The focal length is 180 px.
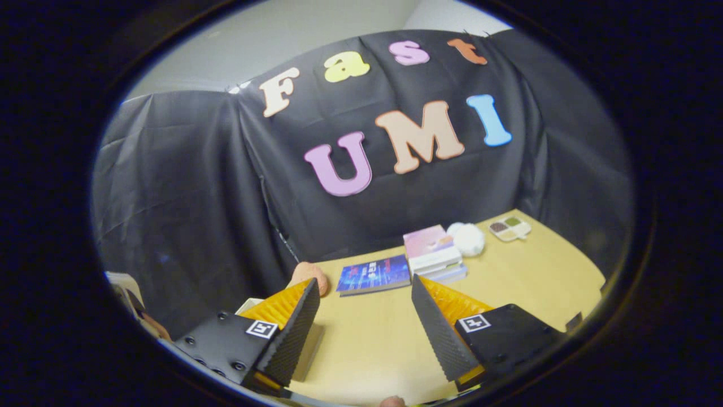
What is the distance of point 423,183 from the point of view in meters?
0.855

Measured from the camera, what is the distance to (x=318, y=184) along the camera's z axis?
3.153 ft

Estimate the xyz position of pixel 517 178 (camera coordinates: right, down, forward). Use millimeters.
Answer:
(792, -191, 721)

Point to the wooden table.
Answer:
[525, 282]

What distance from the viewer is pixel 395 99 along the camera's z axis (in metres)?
0.737

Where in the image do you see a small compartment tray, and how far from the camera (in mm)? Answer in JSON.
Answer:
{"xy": [509, 227], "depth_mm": 617}

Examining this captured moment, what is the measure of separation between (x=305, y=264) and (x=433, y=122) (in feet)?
3.066

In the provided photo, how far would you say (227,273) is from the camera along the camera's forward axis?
0.623 meters

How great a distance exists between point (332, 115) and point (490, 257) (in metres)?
0.996

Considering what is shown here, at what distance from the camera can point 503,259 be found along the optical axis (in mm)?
488

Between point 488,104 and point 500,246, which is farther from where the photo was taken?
point 488,104

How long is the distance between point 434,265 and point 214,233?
89.7 centimetres

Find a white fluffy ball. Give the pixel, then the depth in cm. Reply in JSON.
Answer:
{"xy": [469, 239], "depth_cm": 54.5}

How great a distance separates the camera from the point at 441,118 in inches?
28.80

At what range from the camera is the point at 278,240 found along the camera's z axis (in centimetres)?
100.3

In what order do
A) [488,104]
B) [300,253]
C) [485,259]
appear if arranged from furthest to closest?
[300,253], [488,104], [485,259]

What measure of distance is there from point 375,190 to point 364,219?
188 mm

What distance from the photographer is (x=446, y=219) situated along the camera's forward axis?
2.915 feet

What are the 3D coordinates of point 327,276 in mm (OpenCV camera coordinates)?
(-171, 335, 762)

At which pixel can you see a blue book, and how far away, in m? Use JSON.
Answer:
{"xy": [374, 275], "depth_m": 0.634}

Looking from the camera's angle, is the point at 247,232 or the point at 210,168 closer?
the point at 210,168
